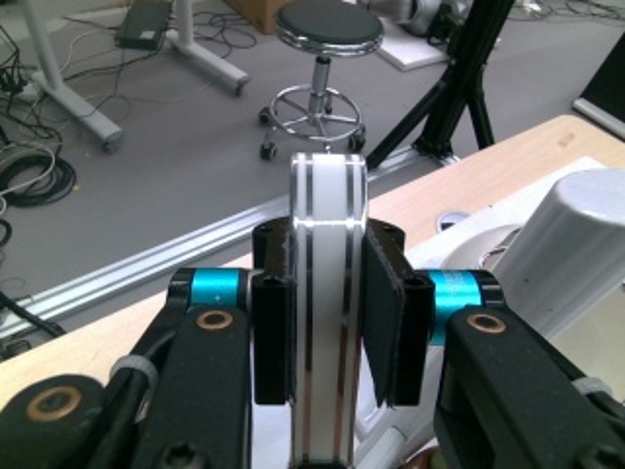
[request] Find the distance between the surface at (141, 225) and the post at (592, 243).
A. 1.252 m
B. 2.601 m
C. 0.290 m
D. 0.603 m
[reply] A.
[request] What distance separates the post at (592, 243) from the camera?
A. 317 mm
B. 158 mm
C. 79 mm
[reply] C.
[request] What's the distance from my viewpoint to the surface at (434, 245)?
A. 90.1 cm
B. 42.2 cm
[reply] B.
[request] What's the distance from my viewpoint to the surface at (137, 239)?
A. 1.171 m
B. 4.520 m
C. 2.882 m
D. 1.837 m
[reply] A.
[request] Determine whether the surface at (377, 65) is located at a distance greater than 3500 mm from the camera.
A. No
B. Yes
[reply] A.
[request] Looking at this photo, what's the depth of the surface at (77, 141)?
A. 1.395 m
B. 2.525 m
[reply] A.
